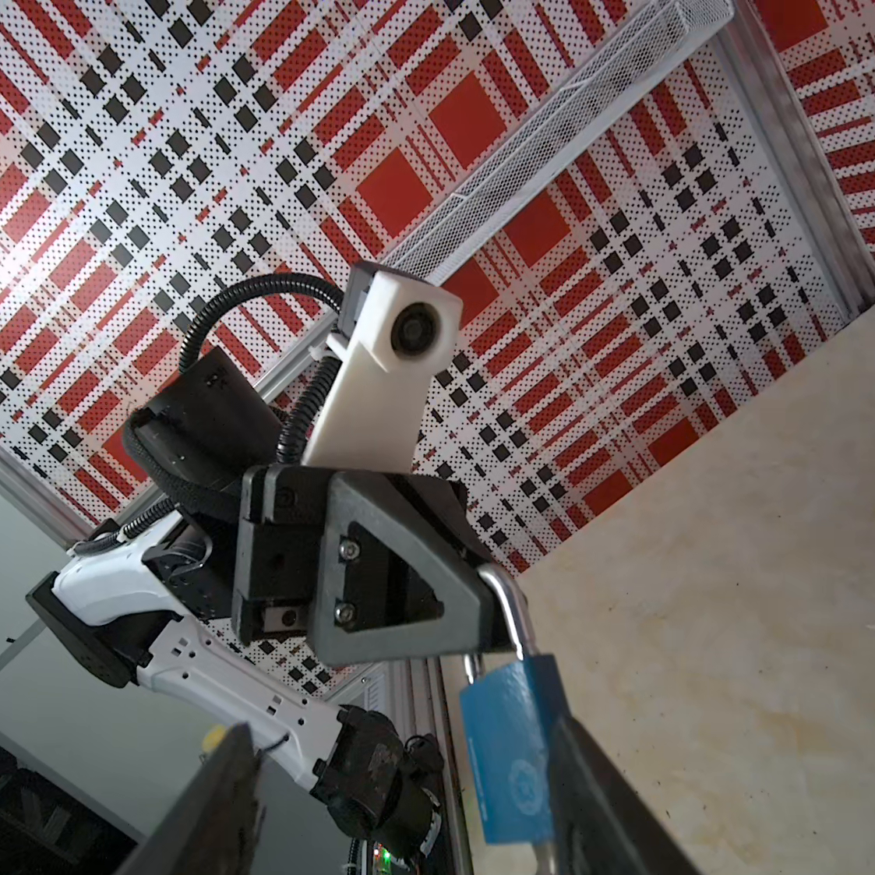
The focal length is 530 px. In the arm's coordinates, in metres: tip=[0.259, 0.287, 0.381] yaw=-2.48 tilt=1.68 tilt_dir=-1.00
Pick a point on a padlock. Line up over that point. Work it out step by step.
Padlock: at (513, 703)
Going straight down, the gripper lands: below the picture
Offset right in the picture: about 0.015 m
Offset up in the picture: about 0.028 m
Picture right, in the arm's axes = (cos(yaw), sin(yaw)) = (cos(-2.48), sin(-2.48)) = (-0.789, -0.614)
Picture up, in the arm's axes = (-sin(yaw), cos(yaw)) = (0.614, -0.789)
Move = offset right * picture right + offset up * picture up = 0.015 * (-0.789, -0.614) + 0.028 * (0.614, -0.789) = (0.005, -0.031) m
Target = tip + move = (0.259, 0.287) + (0.005, -0.031) = (0.264, 0.256) m
Length of the move = sqrt(0.005^2 + (-0.031)^2) = 0.031 m
Lined up already (within 0.02 m)? 0.031 >= 0.02, so no
